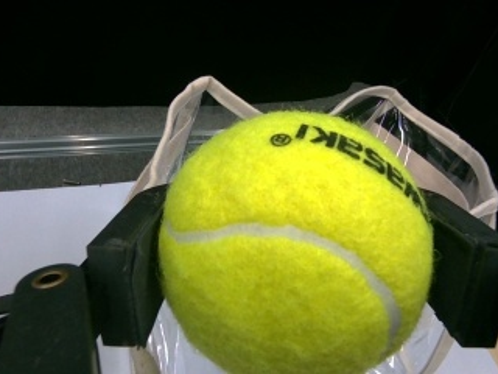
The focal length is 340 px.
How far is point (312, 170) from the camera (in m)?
0.065
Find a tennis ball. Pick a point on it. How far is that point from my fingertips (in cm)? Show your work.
Where the fingertips would meet: pixel (284, 206), depth ≈ 11.2 cm
Tennis ball: pixel (296, 250), depth ≈ 6.0 cm
Ahead = object depth - fingertip depth = 6.0 - 11.2 = -5.2 cm
Right of the fingertips ≈ -0.2 cm
Down from the fingertips ≈ 0.5 cm
Distance = √(ahead² + right² + down²) = √((-5.2)² + (-0.2)² + 0.5²) = 5.2 cm
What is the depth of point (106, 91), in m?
1.240
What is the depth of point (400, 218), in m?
0.065
